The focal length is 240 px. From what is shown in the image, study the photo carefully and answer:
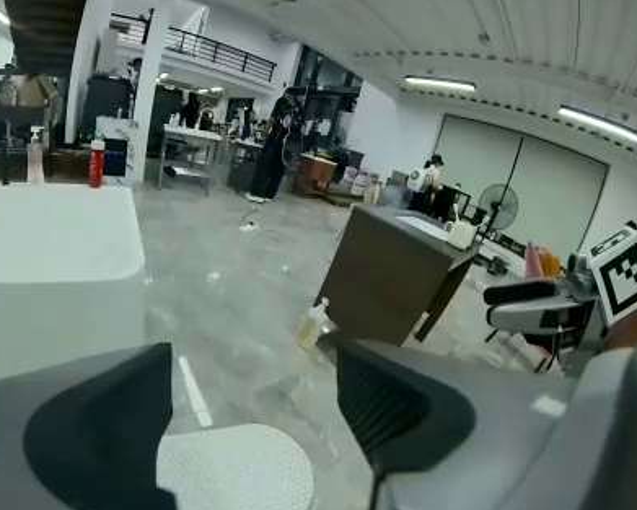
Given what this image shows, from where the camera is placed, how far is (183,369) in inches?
34.63

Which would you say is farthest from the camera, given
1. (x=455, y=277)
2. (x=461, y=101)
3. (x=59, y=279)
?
(x=461, y=101)

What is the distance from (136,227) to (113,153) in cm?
225.5

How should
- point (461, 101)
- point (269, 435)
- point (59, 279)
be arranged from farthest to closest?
point (461, 101)
point (269, 435)
point (59, 279)

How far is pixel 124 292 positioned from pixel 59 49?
463.9 centimetres

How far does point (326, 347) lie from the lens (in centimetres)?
132.9

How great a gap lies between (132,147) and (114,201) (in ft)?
6.55

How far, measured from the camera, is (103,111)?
1.98 metres

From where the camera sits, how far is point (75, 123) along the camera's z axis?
183.0cm

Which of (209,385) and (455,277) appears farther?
(455,277)

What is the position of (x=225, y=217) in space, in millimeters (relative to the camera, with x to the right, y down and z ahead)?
(-996, -399, 2487)

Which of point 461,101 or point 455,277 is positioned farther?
point 461,101

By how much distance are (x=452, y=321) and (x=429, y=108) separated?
479.7cm

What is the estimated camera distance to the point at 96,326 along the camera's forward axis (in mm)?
457

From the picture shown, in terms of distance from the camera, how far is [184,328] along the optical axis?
1.06 meters

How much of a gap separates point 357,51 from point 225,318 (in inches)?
197.41

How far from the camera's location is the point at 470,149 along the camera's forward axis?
478.1cm

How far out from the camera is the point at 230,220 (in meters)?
2.46

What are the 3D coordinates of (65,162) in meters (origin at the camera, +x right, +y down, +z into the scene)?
(-2.963, -1.055, 1.807)

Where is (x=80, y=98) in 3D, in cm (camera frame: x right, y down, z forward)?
(-296.4, -198.5, 179.4)

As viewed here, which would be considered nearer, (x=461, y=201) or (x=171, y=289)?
(x=171, y=289)

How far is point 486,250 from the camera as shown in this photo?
459.8 cm

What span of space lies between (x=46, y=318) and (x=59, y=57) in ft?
15.12
